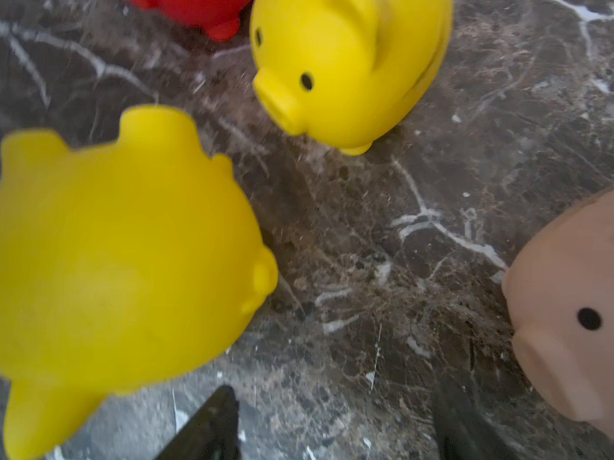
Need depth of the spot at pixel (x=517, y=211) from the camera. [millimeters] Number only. 190
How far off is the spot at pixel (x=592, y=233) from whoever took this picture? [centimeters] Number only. 10.9
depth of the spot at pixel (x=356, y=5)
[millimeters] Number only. 111
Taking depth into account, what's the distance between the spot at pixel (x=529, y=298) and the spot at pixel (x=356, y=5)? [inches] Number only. 5.4
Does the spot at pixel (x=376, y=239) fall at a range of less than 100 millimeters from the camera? No.
